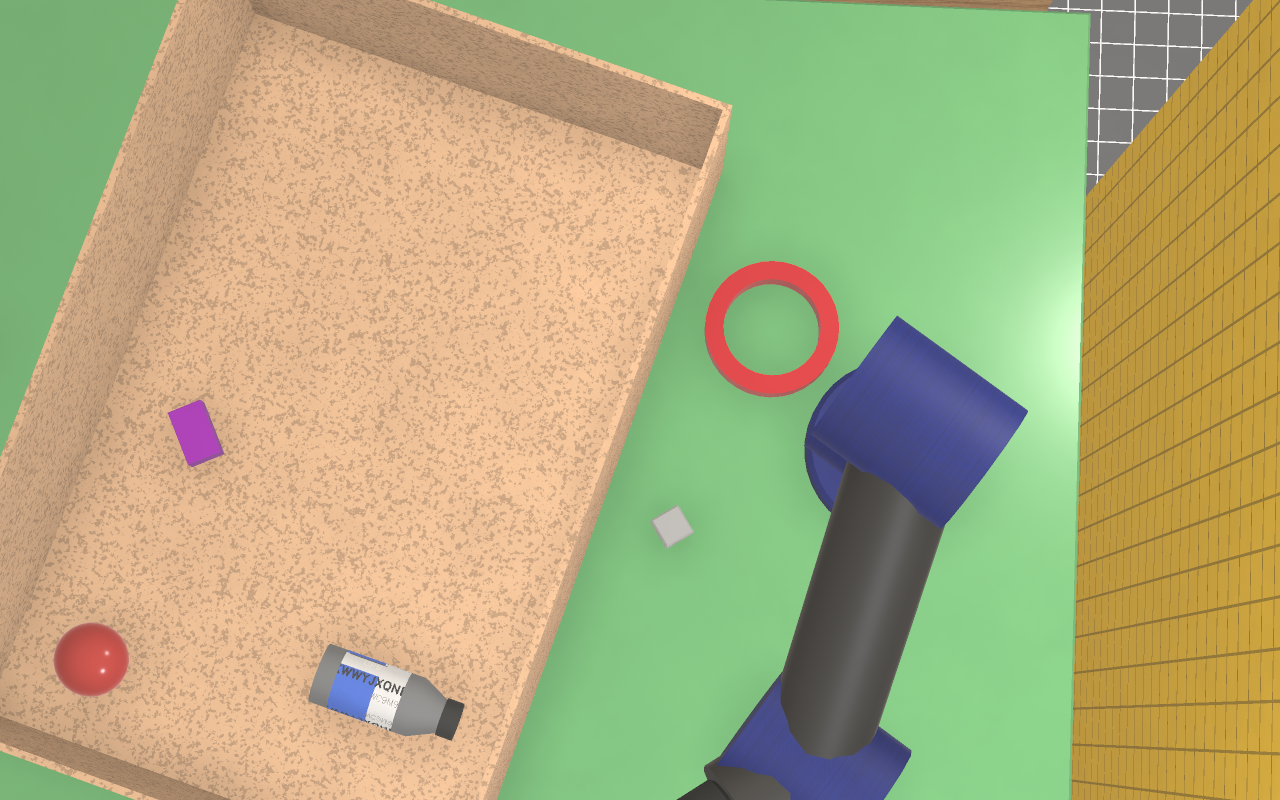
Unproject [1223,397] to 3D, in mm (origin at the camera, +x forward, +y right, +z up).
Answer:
(2118, 473, 2)

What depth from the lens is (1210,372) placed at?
2172 mm

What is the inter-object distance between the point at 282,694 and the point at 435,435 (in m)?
0.23

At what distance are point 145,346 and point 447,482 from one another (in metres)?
0.26

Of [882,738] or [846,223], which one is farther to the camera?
[846,223]

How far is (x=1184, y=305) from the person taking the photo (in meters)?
2.29

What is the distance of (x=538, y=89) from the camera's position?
6.572ft

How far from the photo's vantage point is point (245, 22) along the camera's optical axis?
2069 millimetres

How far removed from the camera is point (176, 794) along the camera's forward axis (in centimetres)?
189.1

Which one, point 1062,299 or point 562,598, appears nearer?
point 562,598

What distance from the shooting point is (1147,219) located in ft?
8.15

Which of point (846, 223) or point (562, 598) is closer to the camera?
point (562, 598)

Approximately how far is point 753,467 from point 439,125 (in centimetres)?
37.0

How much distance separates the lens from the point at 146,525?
2.04 meters

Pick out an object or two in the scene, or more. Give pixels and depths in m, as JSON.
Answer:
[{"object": "ball", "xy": [91, 659], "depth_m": 1.973}, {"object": "block", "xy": [196, 433], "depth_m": 2.030}]

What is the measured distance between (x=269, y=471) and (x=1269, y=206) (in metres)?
0.80

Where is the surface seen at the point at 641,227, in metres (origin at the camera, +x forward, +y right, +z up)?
(2.071, 0.001, 0.137)

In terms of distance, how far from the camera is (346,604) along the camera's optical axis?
2.03m
